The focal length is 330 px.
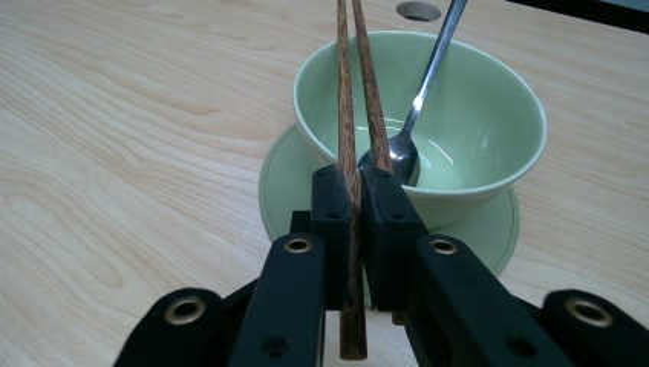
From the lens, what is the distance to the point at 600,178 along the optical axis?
0.23 m

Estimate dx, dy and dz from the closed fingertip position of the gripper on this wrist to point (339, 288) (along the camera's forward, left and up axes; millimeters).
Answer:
(-32, 5, -19)

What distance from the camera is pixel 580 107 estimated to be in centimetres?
27.1

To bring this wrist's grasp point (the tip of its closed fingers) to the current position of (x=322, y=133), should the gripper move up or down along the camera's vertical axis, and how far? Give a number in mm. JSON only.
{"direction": "up", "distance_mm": 36}

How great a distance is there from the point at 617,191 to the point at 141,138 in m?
0.33

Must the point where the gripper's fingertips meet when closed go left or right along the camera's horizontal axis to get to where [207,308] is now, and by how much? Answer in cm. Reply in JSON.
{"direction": "left", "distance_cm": 3.0}

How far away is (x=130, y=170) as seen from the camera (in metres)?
0.22

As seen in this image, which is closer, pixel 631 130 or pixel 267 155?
pixel 267 155

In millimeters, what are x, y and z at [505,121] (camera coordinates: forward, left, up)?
(177, -97, 33)

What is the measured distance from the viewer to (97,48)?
1.006 feet

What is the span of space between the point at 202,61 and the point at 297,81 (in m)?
0.17

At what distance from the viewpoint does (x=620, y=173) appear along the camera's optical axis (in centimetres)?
22.8

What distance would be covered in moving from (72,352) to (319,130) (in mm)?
162

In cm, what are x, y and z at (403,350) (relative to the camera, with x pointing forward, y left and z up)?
(15.5, -3.7, -7.9)

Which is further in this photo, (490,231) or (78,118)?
(78,118)

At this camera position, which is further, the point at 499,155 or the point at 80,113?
the point at 80,113

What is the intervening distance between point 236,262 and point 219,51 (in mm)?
216

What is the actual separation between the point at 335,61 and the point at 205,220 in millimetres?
120

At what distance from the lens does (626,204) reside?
212 millimetres

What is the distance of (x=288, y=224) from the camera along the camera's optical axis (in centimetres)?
19.1

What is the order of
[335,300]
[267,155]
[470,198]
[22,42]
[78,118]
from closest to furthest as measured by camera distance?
[335,300] → [470,198] → [267,155] → [78,118] → [22,42]

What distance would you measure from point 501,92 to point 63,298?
0.25 m

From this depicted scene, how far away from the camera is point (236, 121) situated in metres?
0.25

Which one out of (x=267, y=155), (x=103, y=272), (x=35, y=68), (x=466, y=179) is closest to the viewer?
(x=103, y=272)

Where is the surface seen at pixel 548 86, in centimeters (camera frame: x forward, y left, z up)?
(28.8, -19.6, 8.5)

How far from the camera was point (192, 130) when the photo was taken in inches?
9.52

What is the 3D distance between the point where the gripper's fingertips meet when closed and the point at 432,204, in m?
0.04
